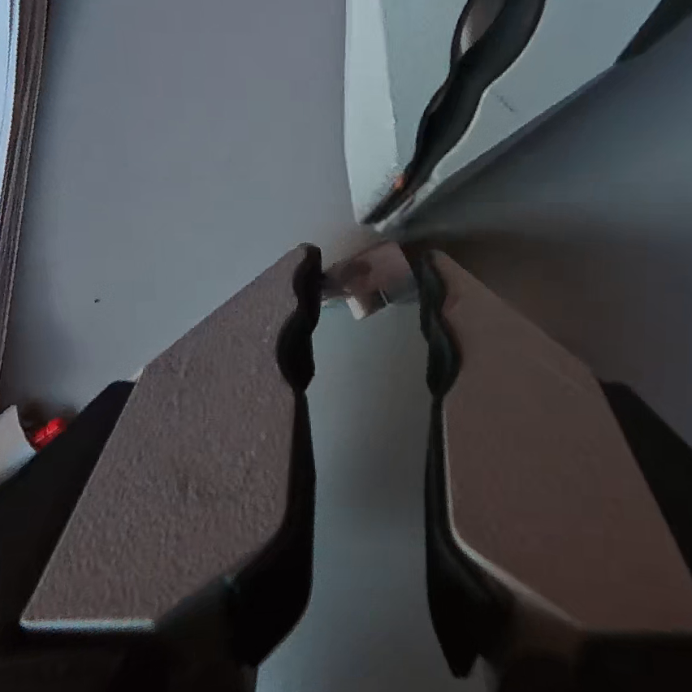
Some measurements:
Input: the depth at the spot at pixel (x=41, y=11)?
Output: 18.8 cm
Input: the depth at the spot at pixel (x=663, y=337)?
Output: 15.1 cm
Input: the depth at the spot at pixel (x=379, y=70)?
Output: 12.6 cm
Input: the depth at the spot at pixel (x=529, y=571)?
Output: 6.9 cm
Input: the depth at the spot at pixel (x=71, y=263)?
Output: 17.8 cm
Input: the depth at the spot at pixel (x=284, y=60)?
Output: 17.7 cm
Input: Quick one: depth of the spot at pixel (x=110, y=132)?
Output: 18.2 cm
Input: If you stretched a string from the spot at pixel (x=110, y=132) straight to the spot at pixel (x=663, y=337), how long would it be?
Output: 15.4 cm
